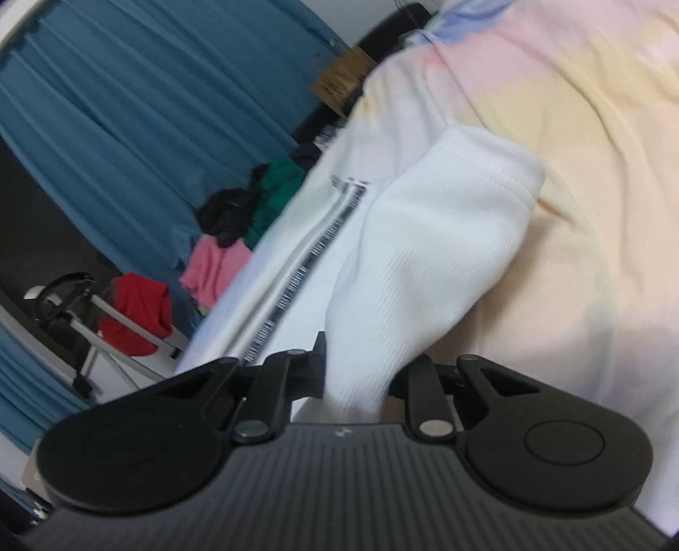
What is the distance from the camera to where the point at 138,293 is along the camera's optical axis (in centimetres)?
105.8

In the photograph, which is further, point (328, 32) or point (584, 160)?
point (328, 32)

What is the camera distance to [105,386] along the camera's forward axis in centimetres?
134.2

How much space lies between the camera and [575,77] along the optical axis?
0.543 feet

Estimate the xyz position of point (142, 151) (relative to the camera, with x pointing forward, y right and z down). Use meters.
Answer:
(1.320, -1.068, -0.598)

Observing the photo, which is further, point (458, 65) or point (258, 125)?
point (258, 125)

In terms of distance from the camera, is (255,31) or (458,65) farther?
(255,31)

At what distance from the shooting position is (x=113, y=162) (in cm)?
125.2

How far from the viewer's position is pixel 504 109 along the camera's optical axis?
21.0 centimetres

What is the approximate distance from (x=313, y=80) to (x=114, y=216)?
135.9 centimetres

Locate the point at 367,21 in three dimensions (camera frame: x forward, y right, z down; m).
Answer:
(1.400, 0.122, -1.396)

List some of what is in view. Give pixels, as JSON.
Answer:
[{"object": "trouser leg", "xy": [429, 254]}, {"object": "pastel bedsheet", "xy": [573, 190]}]

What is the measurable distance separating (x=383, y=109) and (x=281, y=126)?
4.597 feet

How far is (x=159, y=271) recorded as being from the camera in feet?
4.65

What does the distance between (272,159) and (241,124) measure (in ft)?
0.89

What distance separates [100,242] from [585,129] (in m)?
1.79

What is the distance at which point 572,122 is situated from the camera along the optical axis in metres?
0.15

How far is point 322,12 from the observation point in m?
1.48
